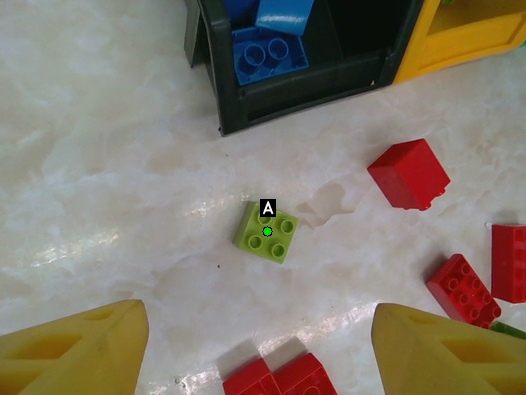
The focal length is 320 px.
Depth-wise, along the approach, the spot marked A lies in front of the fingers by 4.2 in.
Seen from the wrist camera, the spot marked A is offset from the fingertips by 0.2 in right.
